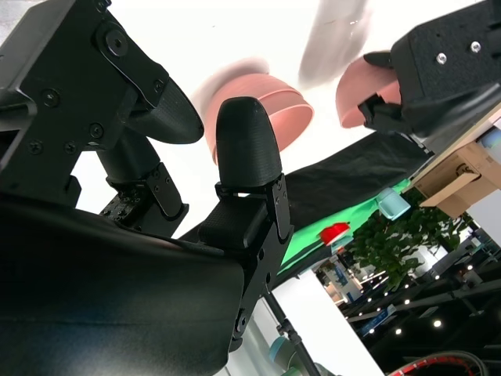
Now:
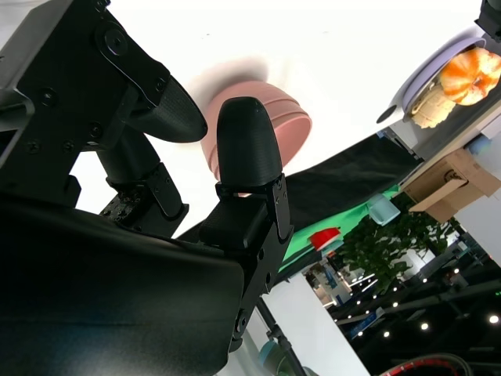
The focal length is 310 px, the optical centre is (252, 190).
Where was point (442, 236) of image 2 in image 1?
[455, 232]
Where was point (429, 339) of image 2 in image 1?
[442, 337]
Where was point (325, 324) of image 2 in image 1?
[336, 321]
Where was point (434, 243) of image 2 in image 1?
[447, 239]
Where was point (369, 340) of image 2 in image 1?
[381, 337]
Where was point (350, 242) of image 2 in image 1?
[360, 238]
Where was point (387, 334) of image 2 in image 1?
[399, 331]
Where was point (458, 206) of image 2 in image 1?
[471, 201]
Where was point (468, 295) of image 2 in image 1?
[482, 292]
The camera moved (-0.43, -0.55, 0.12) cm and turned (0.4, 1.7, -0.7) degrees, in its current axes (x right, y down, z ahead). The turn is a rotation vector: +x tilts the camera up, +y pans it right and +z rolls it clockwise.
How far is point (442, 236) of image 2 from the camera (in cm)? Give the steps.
Match in image 1: (455, 232)
Lens distortion: small
With the camera's turn undone = (455, 232) rotated by (-0.4, -1.7, 0.7) degrees = (442, 236)
Parallax in x = 442 - 442 = 0 px, too small to triangulate
Estimated depth ≈ 377.6 cm
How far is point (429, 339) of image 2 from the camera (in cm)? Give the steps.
Match in image 1: (442, 337)
Lens distortion: small
With the camera's turn undone = (442, 337) rotated by (-0.4, -1.7, 0.7) degrees = (428, 339)
Parallax in x = 428 - 429 = -1 px, too small to triangulate
Estimated depth ≈ 512.6 cm
